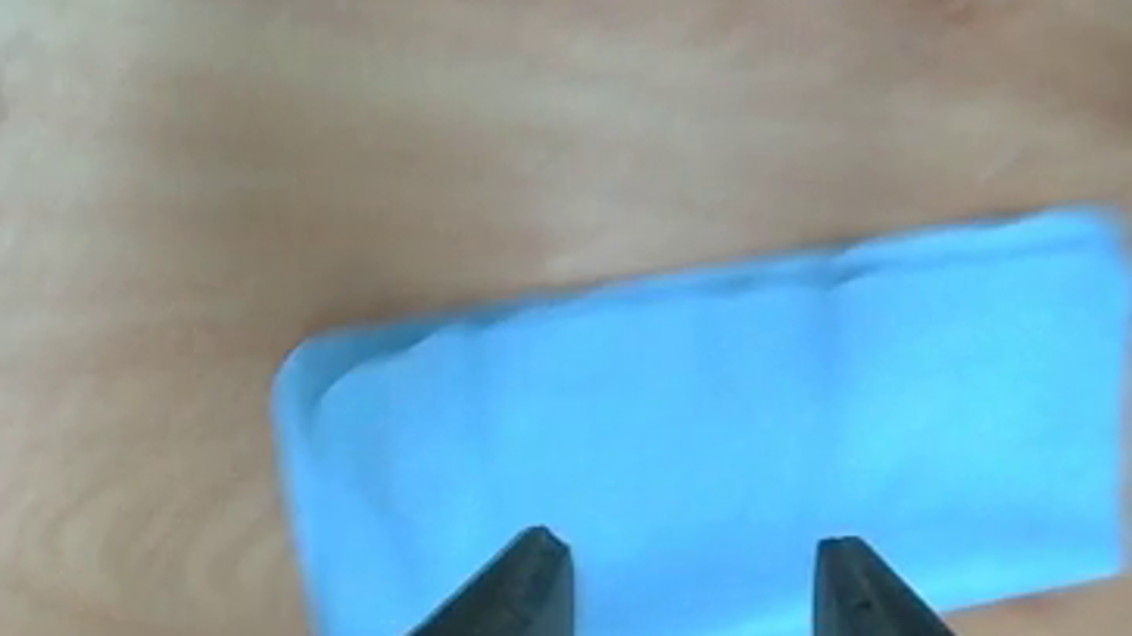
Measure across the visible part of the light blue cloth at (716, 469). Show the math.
Physical size ~ 14.3 cm
Edge pixels: (298, 541), (1128, 399)
Size in the image = sqrt((1128 - 298)**2 + (541 - 399)**2) = 842 px
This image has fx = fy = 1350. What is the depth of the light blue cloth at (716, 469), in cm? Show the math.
Distance from the camera = focal length * physical size / size in the image = 1350 * 14.3 / 842 = 22.9 cm
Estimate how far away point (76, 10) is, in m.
0.165
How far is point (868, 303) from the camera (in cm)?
21.6
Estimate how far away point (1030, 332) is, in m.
0.229
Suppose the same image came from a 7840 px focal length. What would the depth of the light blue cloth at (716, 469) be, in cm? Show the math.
Distance from the camera = focal length * physical size / size in the image = 7840 * 14.3 / 842 = 133.1 cm
